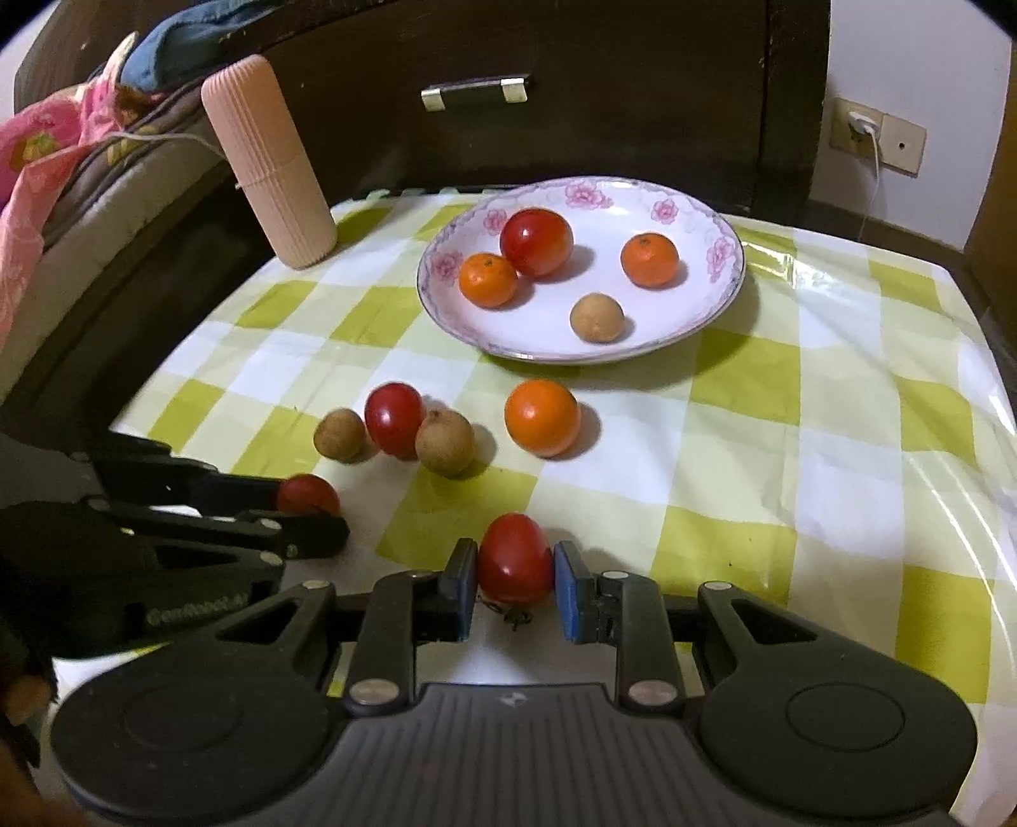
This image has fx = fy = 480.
### Scanning the photo from the right edge inward, does the brown fruit near (446, 443) show up earlier than the pink ribbed cylinder near (252, 121)?
yes

### If a detector's box for the brown fruit near (446, 443) landed squarely on the pink ribbed cylinder near (252, 121), is the box displaced to the right or left of where it belongs?
left

